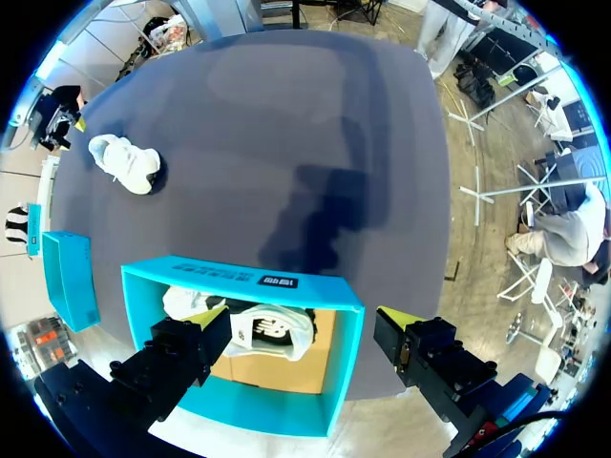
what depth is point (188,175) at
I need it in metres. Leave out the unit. 0.361
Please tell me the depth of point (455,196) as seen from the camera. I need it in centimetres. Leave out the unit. 111.6
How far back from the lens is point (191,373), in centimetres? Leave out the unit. 5.6
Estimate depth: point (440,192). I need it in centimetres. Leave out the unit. 35.3
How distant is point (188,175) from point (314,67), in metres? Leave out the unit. 0.373
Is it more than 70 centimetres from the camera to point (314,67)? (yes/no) No
